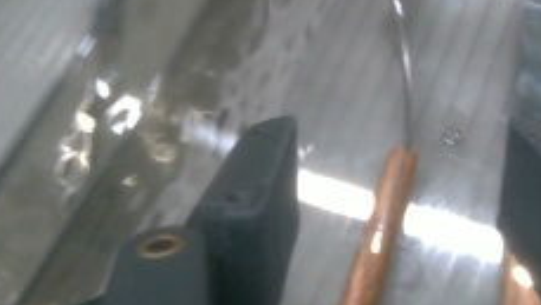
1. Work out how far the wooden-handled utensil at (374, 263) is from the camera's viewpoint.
0.182 m or so.
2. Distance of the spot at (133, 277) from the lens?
Looks like 0.065 m.
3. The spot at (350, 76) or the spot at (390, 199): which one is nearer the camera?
The spot at (390, 199), it seems.
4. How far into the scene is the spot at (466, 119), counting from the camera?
Approximately 0.198 m.
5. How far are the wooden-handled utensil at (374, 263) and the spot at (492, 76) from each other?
Close to 0.092 m.
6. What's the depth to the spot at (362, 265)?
0.183 m or so.
